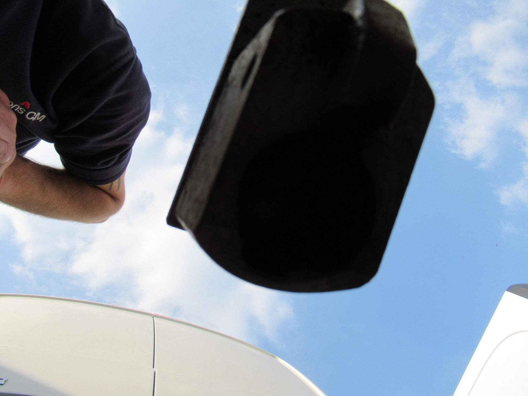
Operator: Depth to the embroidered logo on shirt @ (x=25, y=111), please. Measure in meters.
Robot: About 0.655 m.
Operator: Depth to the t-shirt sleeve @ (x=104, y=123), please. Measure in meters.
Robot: About 0.739 m.
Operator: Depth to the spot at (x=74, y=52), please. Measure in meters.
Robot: About 0.640 m.
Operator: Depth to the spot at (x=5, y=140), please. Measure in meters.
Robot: About 0.520 m.
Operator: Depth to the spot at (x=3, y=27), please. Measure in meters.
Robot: About 0.568 m.
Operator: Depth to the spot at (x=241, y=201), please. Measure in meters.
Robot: About 0.342 m.
